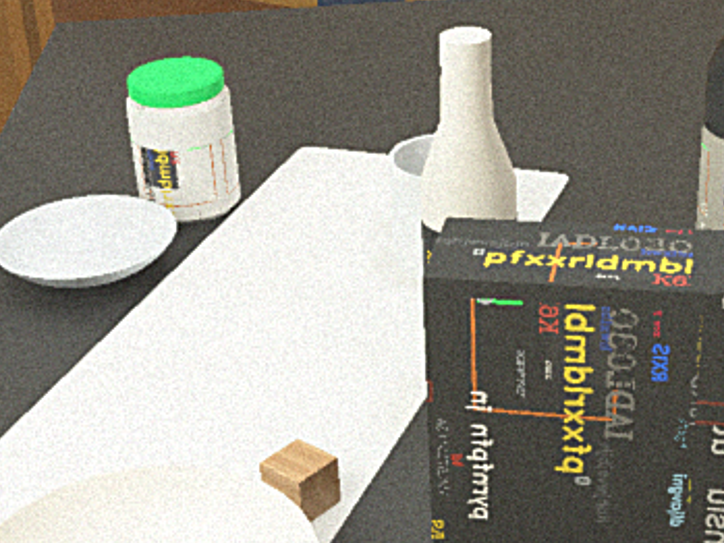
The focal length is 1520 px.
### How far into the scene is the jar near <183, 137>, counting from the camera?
118.9cm

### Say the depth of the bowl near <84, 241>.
120.5cm

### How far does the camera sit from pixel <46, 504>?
82.6cm

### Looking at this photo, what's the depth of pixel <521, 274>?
68.4cm

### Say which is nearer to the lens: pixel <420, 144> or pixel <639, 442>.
Pixel <639, 442>

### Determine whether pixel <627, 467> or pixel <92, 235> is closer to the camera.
Pixel <627, 467>

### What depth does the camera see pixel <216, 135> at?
120.3cm

